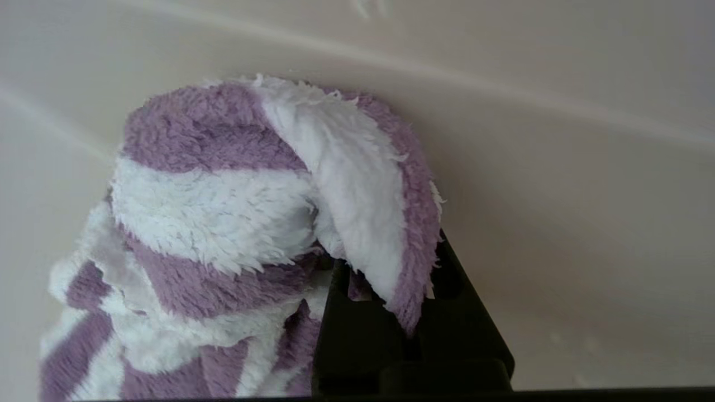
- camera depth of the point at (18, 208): 0.216 m
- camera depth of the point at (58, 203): 0.214 m
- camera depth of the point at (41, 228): 0.214 m
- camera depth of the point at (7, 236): 0.215 m
